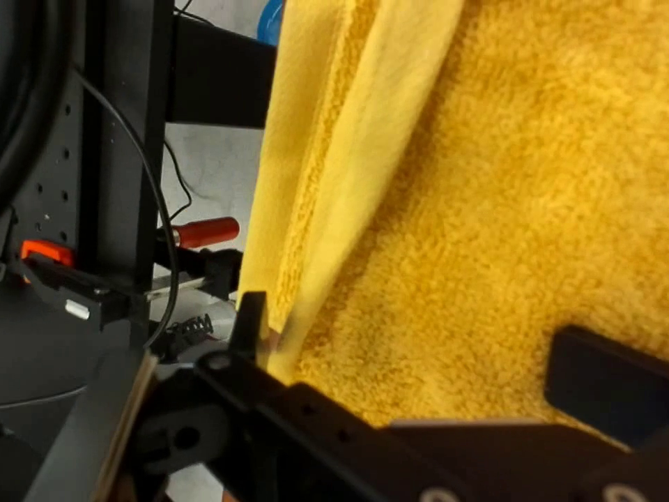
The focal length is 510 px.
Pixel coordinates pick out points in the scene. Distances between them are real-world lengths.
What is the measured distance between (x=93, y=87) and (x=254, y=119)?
20.2 centimetres

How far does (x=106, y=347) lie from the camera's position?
314mm

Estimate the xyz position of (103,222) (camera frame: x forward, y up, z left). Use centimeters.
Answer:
(29.9, 1.7, 13.6)

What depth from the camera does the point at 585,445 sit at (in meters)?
0.09

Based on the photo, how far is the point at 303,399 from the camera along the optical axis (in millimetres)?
92

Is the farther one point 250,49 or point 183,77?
point 250,49

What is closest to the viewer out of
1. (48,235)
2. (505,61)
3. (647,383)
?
(647,383)

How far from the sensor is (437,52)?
0.13 m

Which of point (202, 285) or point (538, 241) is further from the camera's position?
point (202, 285)

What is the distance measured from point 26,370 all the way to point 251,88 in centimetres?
28.7

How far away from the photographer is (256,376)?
0.10 meters

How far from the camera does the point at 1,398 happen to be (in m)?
0.38

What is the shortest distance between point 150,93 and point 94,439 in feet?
0.75

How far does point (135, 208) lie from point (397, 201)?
188 millimetres

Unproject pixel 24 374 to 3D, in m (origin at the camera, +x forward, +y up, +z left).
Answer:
(0.362, -0.089, 0.222)

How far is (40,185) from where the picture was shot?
0.30m

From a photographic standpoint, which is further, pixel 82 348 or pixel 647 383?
pixel 82 348

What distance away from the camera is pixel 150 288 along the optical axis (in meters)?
0.29

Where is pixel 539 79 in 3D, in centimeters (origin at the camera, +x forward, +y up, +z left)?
(13.3, 4.4, -5.3)

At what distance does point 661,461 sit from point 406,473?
0.122 ft

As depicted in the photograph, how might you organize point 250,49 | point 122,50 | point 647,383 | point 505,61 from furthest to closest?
point 250,49, point 122,50, point 505,61, point 647,383

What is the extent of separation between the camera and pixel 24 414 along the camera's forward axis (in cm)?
37.3

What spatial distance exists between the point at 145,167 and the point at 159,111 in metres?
0.03
